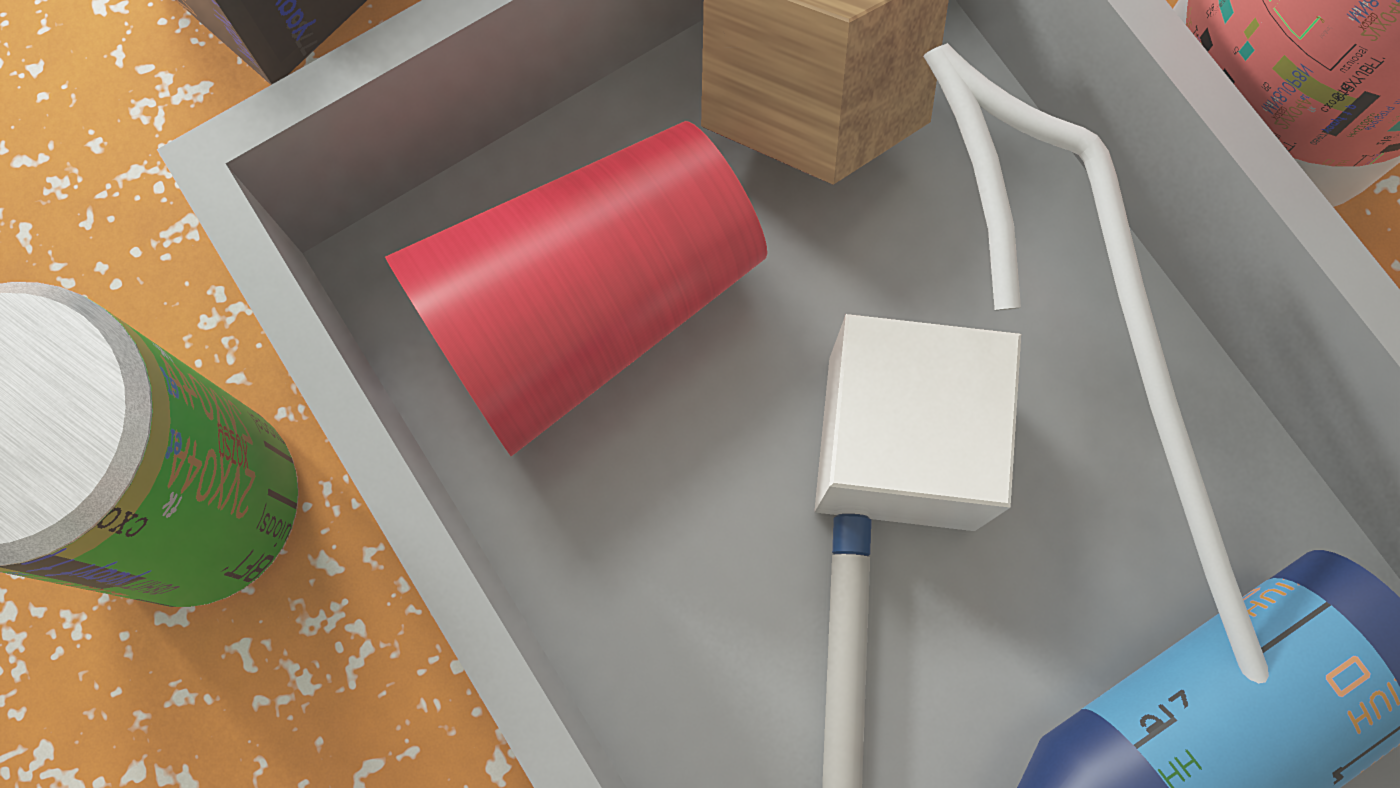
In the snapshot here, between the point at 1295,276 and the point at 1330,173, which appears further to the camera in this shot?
the point at 1330,173

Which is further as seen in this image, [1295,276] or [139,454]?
[1295,276]

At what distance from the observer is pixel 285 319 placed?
34.9 cm

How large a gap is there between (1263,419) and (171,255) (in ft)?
1.169

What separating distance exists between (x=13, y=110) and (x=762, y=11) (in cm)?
25.9

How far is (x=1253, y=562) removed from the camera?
40.6cm

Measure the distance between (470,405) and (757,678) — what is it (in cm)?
12.4

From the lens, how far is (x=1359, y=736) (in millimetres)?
345

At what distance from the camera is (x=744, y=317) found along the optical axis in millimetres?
424

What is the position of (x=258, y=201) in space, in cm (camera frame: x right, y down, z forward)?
(-12.9, -5.6, 38.6)

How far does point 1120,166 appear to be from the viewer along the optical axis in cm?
41.5

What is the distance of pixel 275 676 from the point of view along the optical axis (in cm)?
40.0

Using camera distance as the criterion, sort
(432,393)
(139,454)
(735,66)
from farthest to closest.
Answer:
(432,393)
(735,66)
(139,454)

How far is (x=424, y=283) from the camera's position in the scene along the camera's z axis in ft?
1.172

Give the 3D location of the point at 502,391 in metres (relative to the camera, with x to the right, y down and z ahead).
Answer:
(-0.054, -0.001, 0.359)

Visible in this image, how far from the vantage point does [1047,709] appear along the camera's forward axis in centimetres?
39.5

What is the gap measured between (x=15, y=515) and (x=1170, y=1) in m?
0.389
